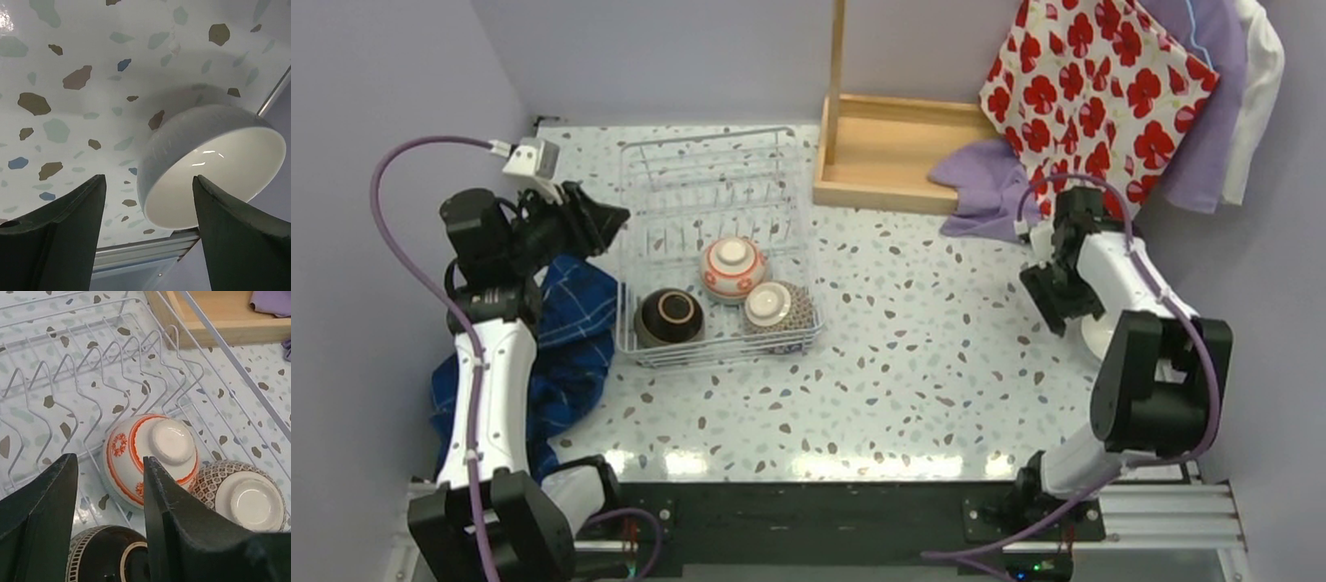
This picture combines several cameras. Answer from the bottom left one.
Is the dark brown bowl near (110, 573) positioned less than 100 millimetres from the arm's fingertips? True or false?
false
